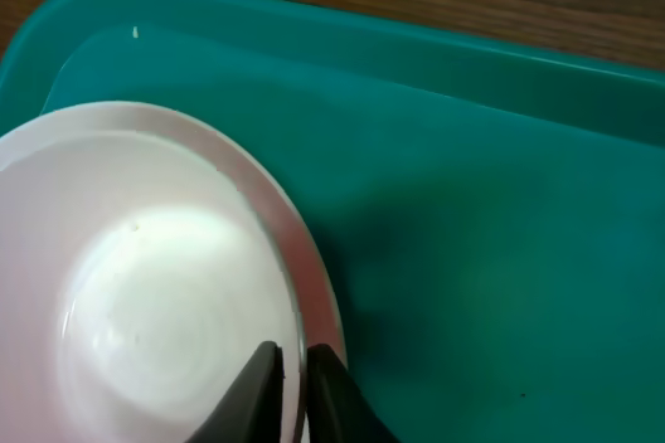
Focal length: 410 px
* **TCP to the white bowl seen at <135, 292> along tool axis:** 4.2 centimetres.
* **left or right the white bowl seen at <135, 292>:** Left.
